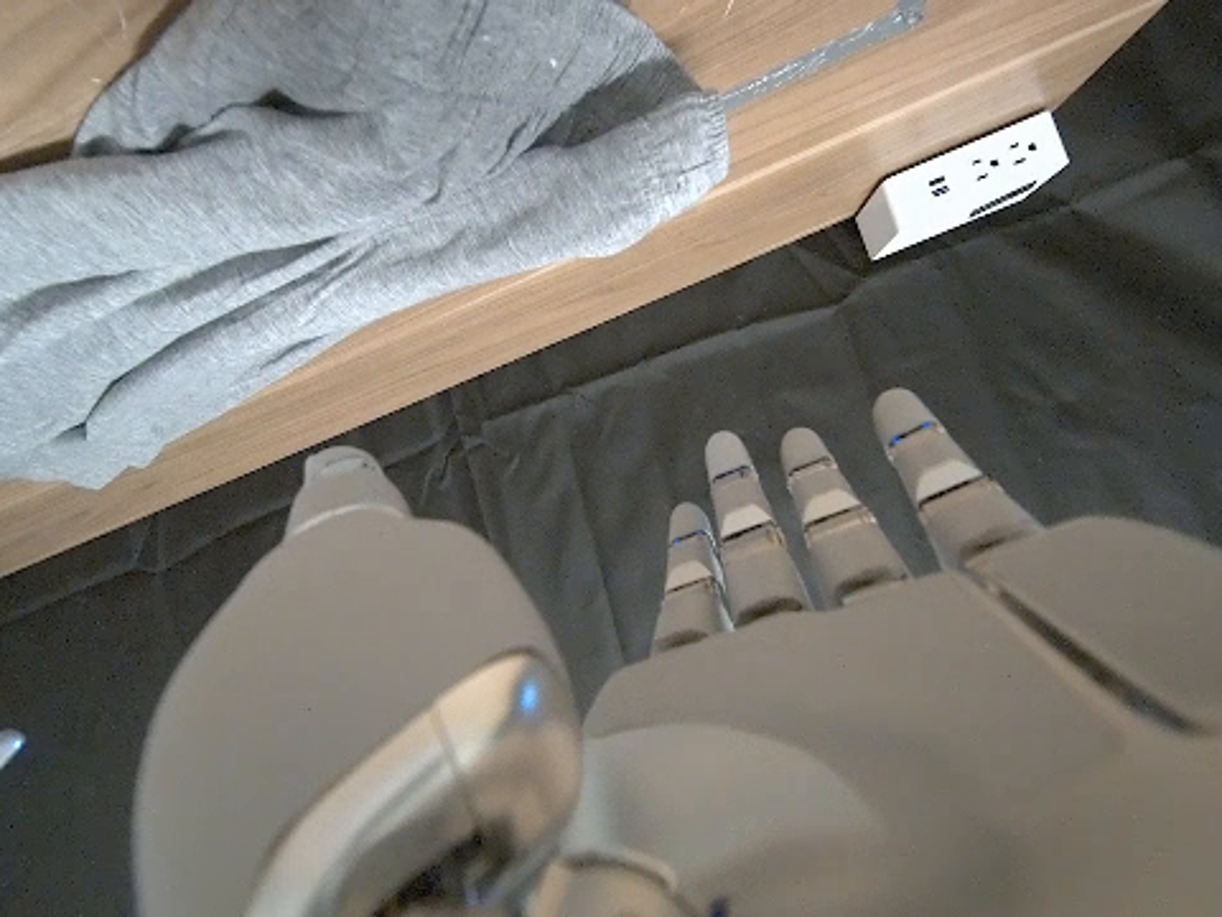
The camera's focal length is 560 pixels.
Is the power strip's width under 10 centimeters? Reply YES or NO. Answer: YES.
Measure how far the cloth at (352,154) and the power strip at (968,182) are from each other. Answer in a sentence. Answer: I get 50.5 centimeters.
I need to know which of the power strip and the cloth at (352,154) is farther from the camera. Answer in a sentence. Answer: My answer is the power strip.
